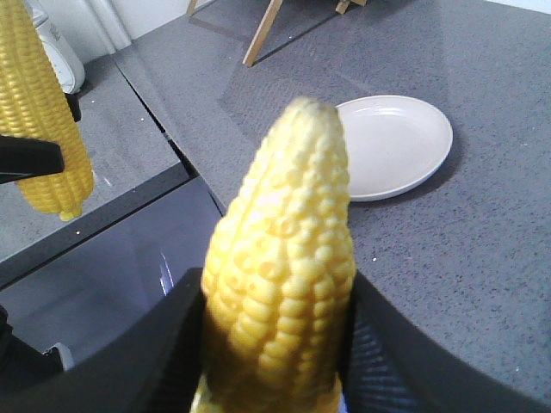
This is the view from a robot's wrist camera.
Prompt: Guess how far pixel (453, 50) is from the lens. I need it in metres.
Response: 0.722 metres

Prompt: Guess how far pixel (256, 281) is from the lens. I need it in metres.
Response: 0.090 metres

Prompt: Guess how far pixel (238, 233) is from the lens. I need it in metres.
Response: 0.095 metres

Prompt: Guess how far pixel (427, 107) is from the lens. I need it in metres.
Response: 0.583 metres

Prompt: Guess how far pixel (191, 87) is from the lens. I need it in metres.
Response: 0.901 metres

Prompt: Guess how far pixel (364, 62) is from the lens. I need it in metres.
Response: 0.778 metres

